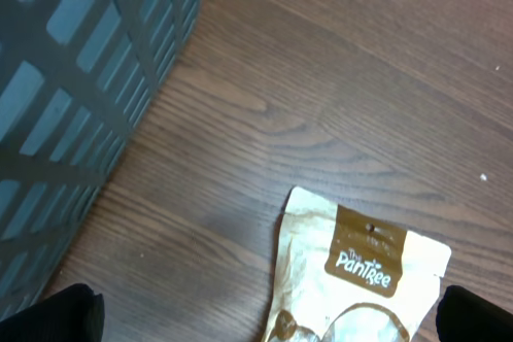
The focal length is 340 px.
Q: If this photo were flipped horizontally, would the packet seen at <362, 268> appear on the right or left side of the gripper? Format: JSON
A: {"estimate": "left"}
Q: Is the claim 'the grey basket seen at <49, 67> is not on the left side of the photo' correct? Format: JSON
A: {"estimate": "no"}
